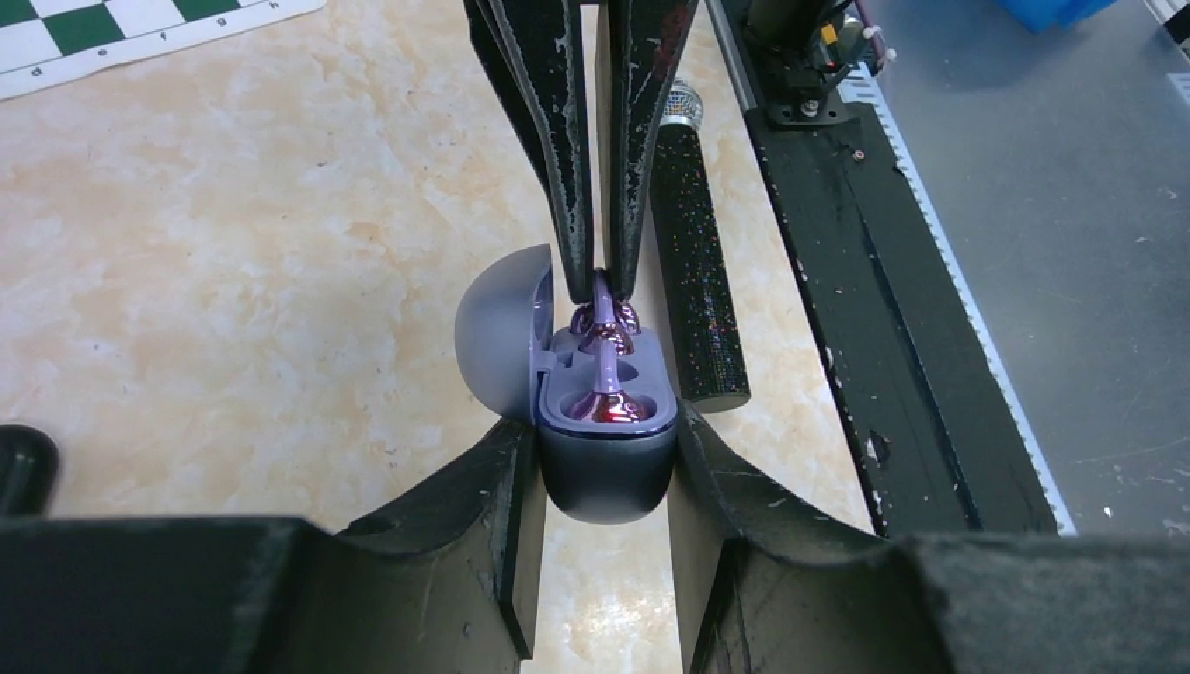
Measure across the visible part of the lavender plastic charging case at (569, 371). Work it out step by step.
Real size ≈ 6.1 cm
Endpoints: (491, 267), (663, 496)
Size in pixels = √((663 − 491)² + (496 − 267)²) = 286 px
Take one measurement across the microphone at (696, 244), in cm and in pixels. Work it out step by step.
Real size ≈ 3.6 cm
Endpoints: (659, 251), (718, 241)
Size in pixels = √((718 − 659)² + (251 − 241)²) = 60 px
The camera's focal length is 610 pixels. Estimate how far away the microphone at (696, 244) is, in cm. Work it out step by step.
Depth = focal length × real size / size in pixels = 610 × 3.6 / 60 = 36.6 cm
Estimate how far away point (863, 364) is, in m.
0.394
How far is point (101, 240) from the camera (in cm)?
33.5
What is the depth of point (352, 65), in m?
0.420
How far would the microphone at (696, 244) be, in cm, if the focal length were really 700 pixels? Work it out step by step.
Depth = focal length × real size / size in pixels = 700 × 3.6 / 60 = 42.0 cm
